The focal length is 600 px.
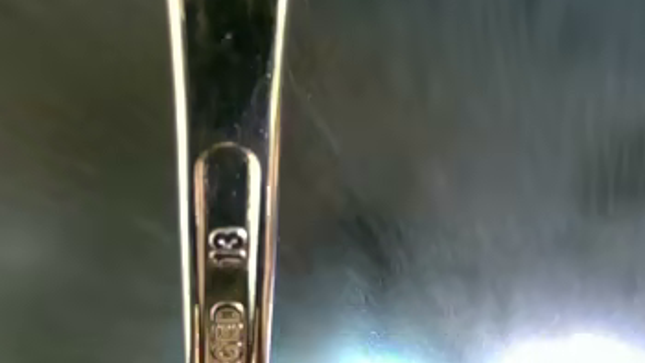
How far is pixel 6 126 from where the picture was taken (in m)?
0.287

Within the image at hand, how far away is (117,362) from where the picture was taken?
27.6cm

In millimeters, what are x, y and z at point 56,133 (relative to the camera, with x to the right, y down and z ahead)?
(-135, -25, 285)

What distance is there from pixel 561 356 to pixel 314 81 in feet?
0.506

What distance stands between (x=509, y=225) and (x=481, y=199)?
1.5 cm

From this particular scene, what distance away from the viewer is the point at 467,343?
266mm

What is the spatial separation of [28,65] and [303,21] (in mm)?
142

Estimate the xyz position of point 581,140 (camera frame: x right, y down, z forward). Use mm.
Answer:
(103, -16, 267)

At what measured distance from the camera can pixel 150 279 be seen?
27.7 centimetres

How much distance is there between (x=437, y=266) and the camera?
0.268 metres

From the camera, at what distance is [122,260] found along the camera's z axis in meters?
0.279

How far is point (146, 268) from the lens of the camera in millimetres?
278

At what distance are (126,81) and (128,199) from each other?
2.30 inches

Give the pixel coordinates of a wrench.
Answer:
(225,81)

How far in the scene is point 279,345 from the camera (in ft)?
0.886
